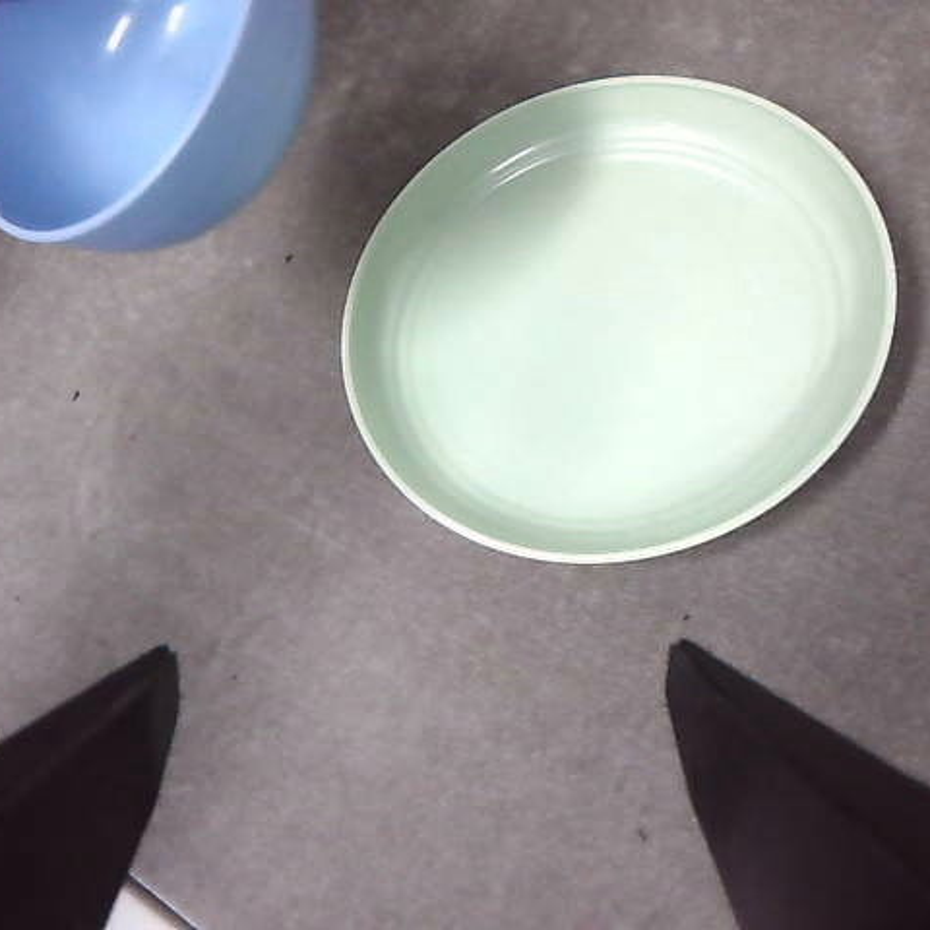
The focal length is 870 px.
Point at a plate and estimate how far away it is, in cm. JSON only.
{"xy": [620, 320], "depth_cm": 34.0}
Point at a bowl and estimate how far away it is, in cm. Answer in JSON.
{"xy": [138, 117], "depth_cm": 33.2}
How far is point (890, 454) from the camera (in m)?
0.297
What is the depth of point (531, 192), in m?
0.369
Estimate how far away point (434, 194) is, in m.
0.369
